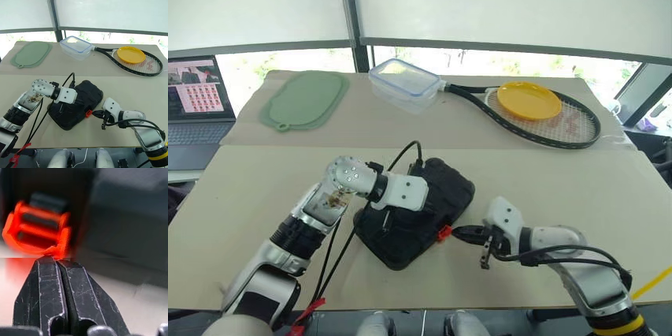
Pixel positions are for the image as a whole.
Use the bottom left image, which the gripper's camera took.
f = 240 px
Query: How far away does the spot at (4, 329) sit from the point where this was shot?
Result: 2.0 inches
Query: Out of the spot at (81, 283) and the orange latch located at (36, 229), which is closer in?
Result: the spot at (81, 283)
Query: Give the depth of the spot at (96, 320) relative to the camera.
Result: 2.5 inches
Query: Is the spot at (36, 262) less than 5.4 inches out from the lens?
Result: yes
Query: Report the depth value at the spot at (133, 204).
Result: 3.6 inches
